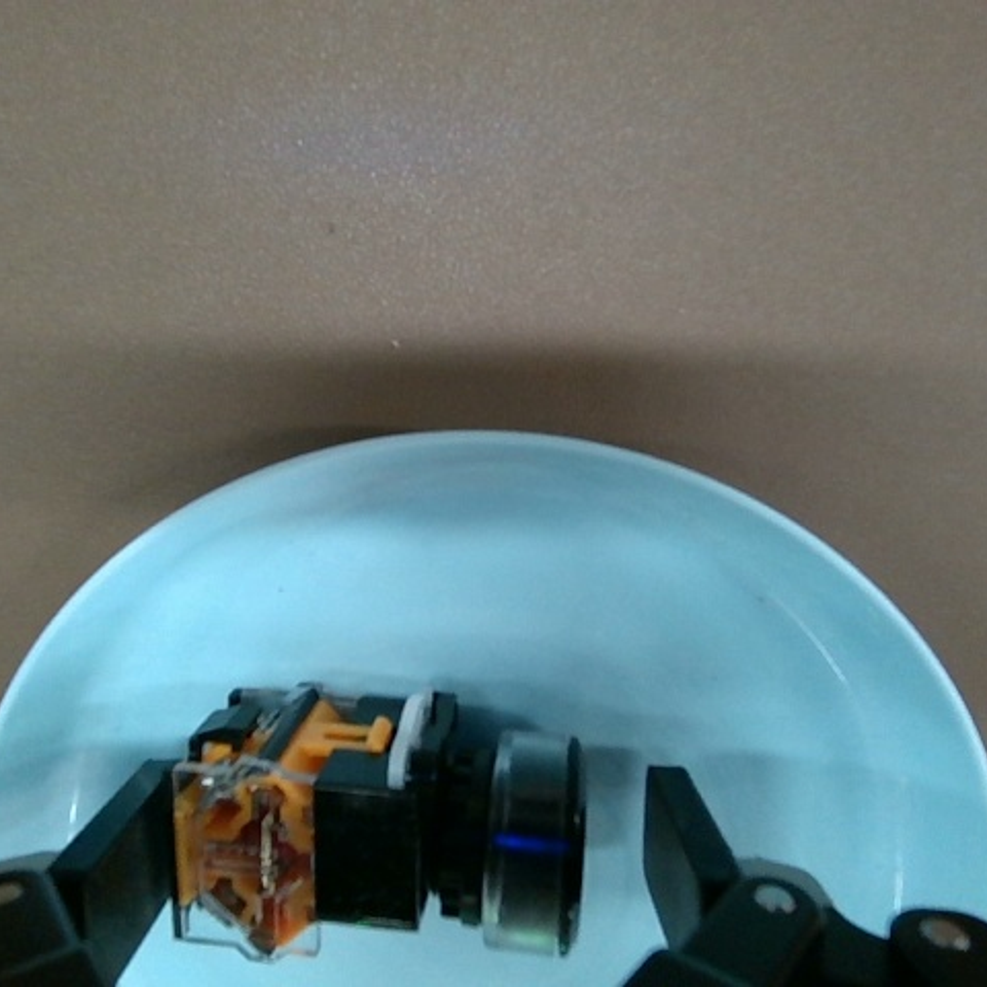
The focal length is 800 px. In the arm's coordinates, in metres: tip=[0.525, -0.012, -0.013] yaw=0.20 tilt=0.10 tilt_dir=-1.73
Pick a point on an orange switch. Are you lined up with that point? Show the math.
Orange switch: pixel (297, 823)
Going straight down, the gripper lands at: (423, 786)
Offset right in the image ~ -0.016 m
Offset up in the image ~ 0.017 m (as if seen from straight overhead; perspective puts the point's pixel below the landing spot)
Image right, in the arm's axes = (cos(yaw), sin(yaw)) = (cos(0.20), sin(0.20)) = (0.980, 0.199)
Image up, in the arm's axes = (-sin(yaw), cos(yaw)) = (-0.199, 0.980)
Move = offset right * image right + offset up * image up = -0.016 * (0.980, 0.199) + 0.017 * (-0.199, 0.980) = (-0.019, 0.013) m
Goal = tip + move = (0.525, -0.012) + (-0.019, 0.013) = (0.506, 0.001) m
Distance to move = sqrt((-0.019)**2 + 0.013**2) = 0.023 m
Lined up (within 0.02 m)? 0.023 >= 0.02, so no
